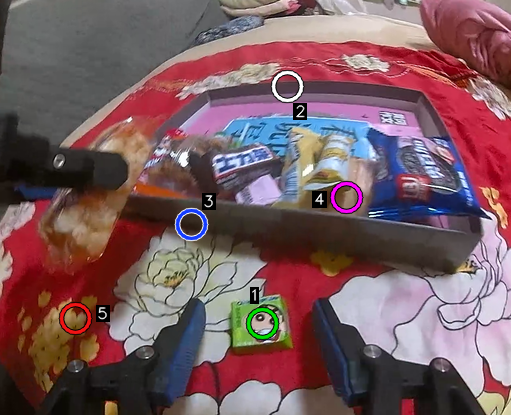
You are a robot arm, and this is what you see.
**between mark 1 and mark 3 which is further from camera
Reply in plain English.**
Between mark 1 and mark 3, the greater distance from the camera belongs to mark 3.

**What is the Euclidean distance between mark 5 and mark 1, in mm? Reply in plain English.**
Mark 1 lies at a distance from mark 5 of about 147 mm.

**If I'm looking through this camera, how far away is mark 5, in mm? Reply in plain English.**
The camera sees mark 5 at a depth of 140 mm.

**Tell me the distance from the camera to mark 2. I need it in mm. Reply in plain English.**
In camera coordinates, mark 2 has a depth of 300 mm.

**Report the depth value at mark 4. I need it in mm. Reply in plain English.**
The depth at mark 4 is 139 mm.

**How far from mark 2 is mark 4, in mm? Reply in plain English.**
Between mark 4 and mark 2, the distance is 224 mm.

